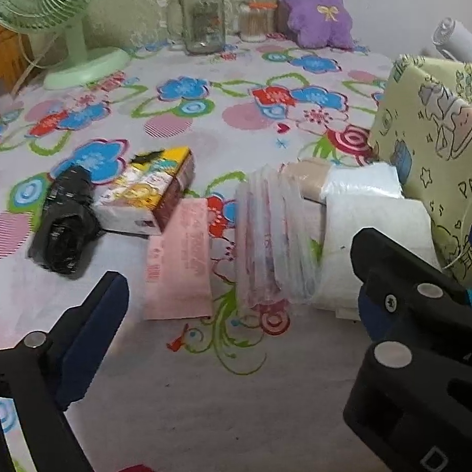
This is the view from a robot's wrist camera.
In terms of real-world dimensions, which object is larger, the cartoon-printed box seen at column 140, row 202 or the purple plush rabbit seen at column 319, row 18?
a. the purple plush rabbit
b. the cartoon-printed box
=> a
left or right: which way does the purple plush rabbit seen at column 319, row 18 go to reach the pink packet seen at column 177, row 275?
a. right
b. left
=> b
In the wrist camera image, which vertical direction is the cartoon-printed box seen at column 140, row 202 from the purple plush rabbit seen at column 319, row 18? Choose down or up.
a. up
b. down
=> b
